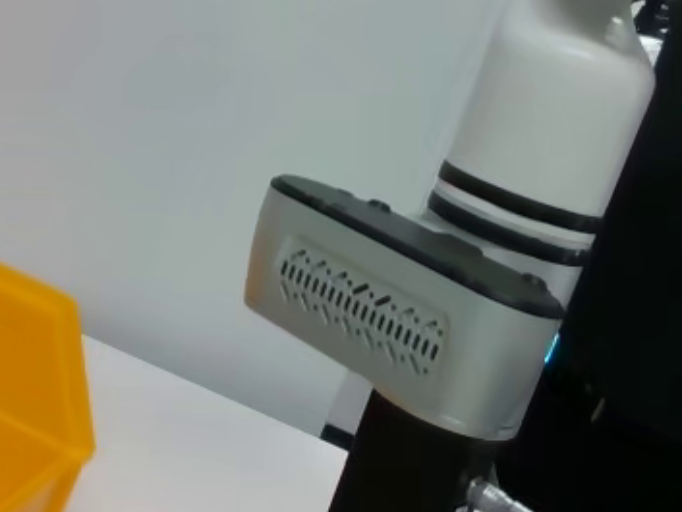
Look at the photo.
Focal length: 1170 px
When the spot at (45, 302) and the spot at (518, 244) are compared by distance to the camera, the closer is the spot at (518, 244).
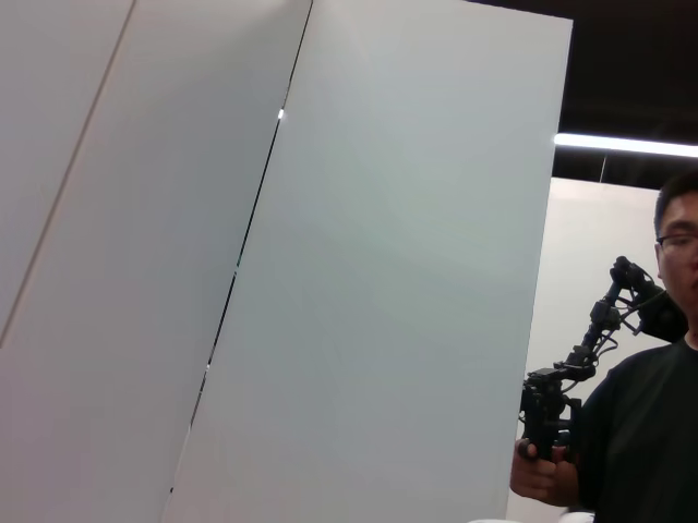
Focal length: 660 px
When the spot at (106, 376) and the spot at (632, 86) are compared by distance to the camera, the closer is the spot at (106, 376).
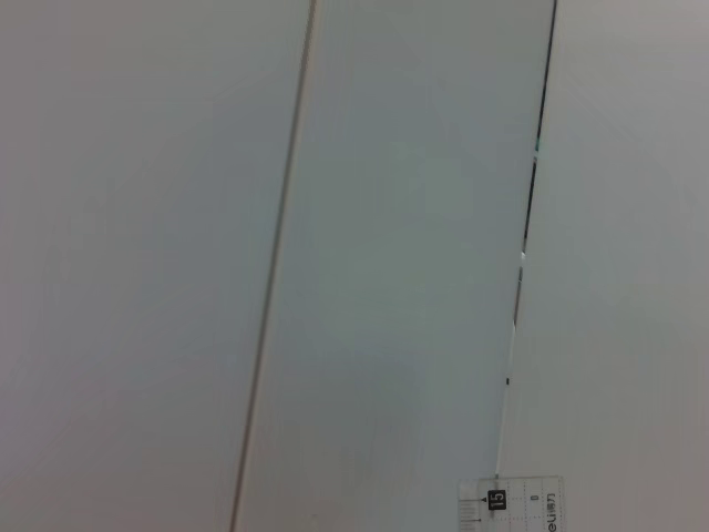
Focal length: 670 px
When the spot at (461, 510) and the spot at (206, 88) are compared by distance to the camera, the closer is the spot at (206, 88).
